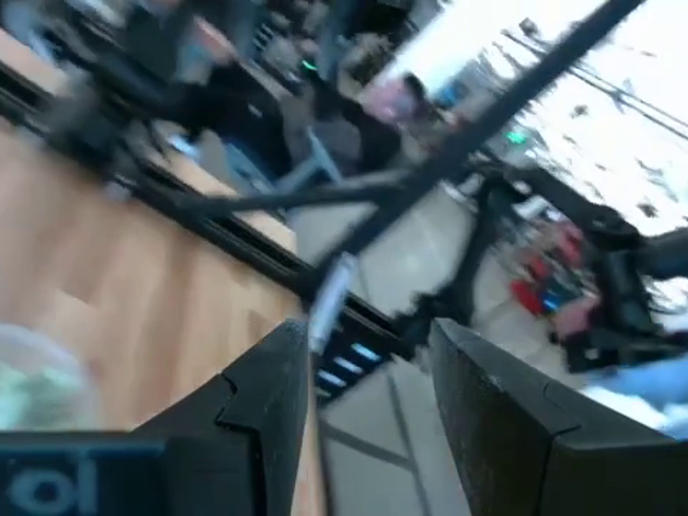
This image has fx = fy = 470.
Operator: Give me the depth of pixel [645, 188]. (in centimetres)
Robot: The camera is 335 cm from pixel [645, 188].
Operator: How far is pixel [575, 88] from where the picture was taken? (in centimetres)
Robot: Around 358 cm.
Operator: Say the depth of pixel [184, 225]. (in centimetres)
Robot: Approximately 61 cm.
